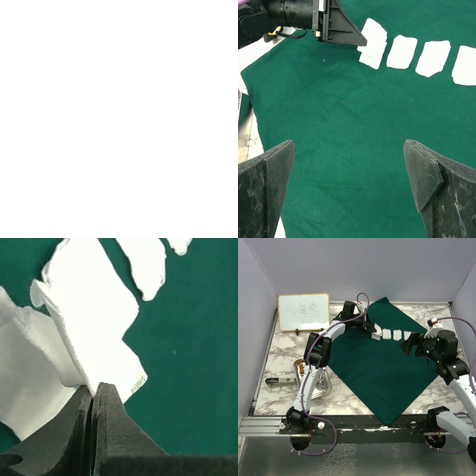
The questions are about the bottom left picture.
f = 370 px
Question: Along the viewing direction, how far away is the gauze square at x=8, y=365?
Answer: 16.0 centimeters

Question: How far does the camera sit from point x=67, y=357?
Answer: 12.9 centimeters

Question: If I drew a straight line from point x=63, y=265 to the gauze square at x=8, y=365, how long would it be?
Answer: 6.0 centimeters

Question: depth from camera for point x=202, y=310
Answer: 33.2 centimeters

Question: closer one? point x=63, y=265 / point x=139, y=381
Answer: Point x=139, y=381

